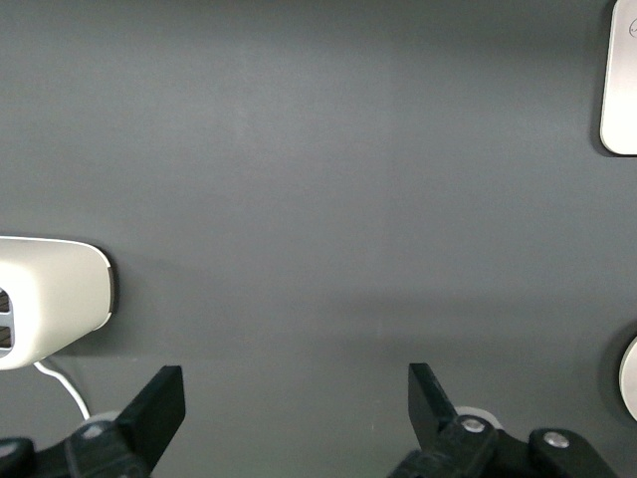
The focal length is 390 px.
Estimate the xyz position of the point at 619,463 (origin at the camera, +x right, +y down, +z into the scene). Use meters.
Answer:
(0.473, 0.349, 0.610)

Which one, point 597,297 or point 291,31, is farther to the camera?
point 597,297

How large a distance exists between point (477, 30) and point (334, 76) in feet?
0.68

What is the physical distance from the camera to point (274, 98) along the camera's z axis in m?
0.55

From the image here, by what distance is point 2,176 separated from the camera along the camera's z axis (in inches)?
22.26

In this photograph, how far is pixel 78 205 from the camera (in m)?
0.57

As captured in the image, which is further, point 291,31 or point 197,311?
point 197,311

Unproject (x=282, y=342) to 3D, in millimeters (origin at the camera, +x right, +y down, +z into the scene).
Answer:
(-61, 152, 593)

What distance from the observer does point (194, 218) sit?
569mm

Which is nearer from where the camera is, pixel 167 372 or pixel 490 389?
pixel 167 372

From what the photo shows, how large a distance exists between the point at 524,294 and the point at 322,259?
1.007 feet

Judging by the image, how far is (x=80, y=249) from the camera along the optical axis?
538mm

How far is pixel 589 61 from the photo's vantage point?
53.2 centimetres

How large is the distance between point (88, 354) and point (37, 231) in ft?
0.66

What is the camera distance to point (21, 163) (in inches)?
22.14

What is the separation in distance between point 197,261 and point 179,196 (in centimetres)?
9.9

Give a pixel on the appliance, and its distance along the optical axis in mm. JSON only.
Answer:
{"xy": [49, 309], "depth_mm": 442}

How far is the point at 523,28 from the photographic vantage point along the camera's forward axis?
0.53m
